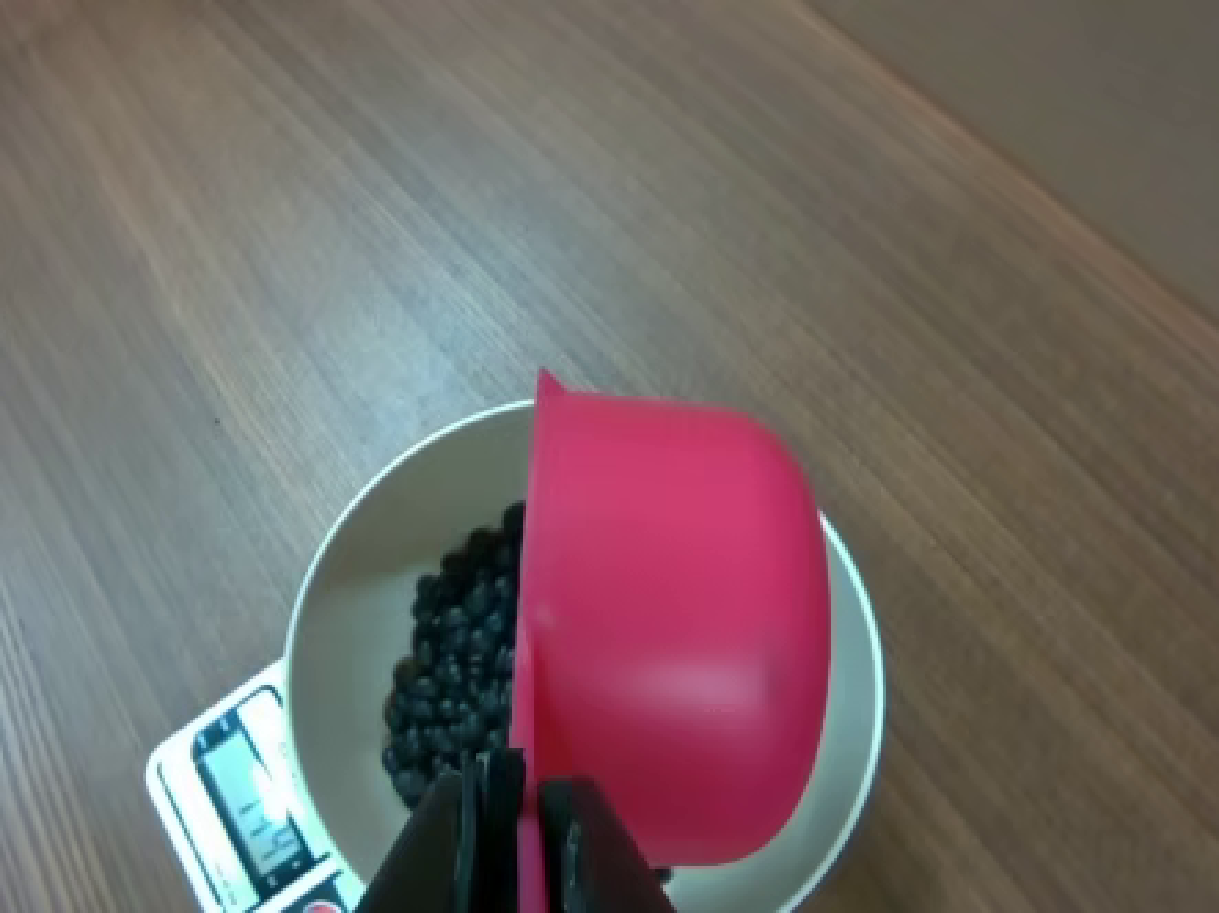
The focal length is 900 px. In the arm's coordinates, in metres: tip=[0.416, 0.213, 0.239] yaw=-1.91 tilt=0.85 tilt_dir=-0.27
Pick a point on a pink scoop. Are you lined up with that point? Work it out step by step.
Pink scoop: at (672, 628)
Going straight down, the gripper lands at: (517, 820)
Offset right in the image: about 0.020 m
Offset up in the image: about 0.028 m
Image right, in the arm's axes = (cos(yaw), sin(yaw)) = (cos(-1.91), sin(-1.91)) = (-0.333, -0.943)
Image up, in the arm's axes = (-sin(yaw), cos(yaw)) = (0.943, -0.333)
Move = offset right * image right + offset up * image up = 0.020 * (-0.333, -0.943) + 0.028 * (0.943, -0.333) = (0.020, -0.028) m
Target = tip + move = (0.416, 0.213) + (0.020, -0.028) = (0.436, 0.185) m
Length of the move = sqrt(0.020^2 + (-0.028)^2) = 0.034 m
Lined up (within 0.02 m)? 0.034 >= 0.02, so no
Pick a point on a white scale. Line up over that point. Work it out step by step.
White scale: at (273, 889)
Going straight down, the gripper lands at: (517, 820)
Offset right in the image: about -0.104 m
Offset up in the image: about -0.008 m
Image right, in the arm's axes = (cos(yaw), sin(yaw)) = (cos(-1.91), sin(-1.91)) = (-0.333, -0.943)
Image up, in the arm's axes = (-sin(yaw), cos(yaw)) = (0.943, -0.333)
Move = offset right * image right + offset up * image up = -0.104 * (-0.333, -0.943) + (-0.008) * (0.943, -0.333) = (0.027, 0.101) m
Target = tip + move = (0.416, 0.213) + (0.027, 0.101) = (0.443, 0.314) m
Length of the move = sqrt(0.027^2 + 0.101^2) = 0.105 m
Already lined up (within 0.02 m)? 0.105 >= 0.02, so no
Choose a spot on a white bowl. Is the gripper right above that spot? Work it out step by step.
White bowl: at (452, 482)
Going straight down, the gripper lands at: (517, 820)
Offset right in the image: about -0.036 m
Offset up in the image: about 0.117 m
Image right, in the arm's axes = (cos(yaw), sin(yaw)) = (cos(-1.91), sin(-1.91)) = (-0.333, -0.943)
Image up, in the arm's axes = (-sin(yaw), cos(yaw)) = (0.943, -0.333)
Move = offset right * image right + offset up * image up = -0.036 * (-0.333, -0.943) + 0.117 * (0.943, -0.333) = (0.122, -0.005) m
Target = tip + move = (0.416, 0.213) + (0.122, -0.005) = (0.538, 0.208) m
Length of the move = sqrt(0.122^2 + (-0.005)^2) = 0.122 m
Lined up (within 0.02 m)? 0.122 >= 0.02, so no
